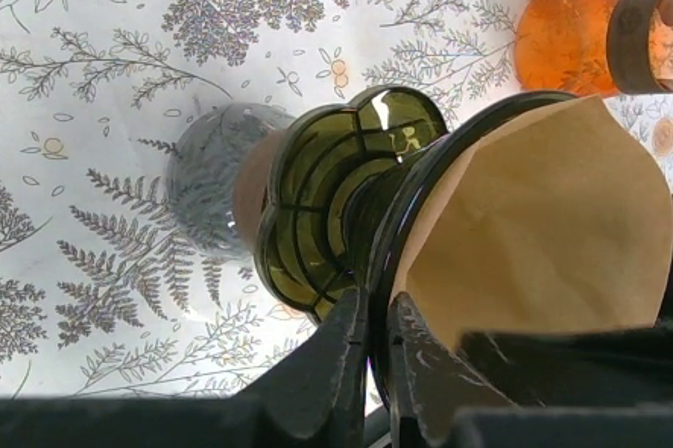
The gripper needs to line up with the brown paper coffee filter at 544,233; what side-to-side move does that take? 5.4 centimeters right, approximately.
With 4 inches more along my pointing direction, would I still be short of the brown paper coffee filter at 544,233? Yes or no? no
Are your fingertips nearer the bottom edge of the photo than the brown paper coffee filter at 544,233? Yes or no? Yes.
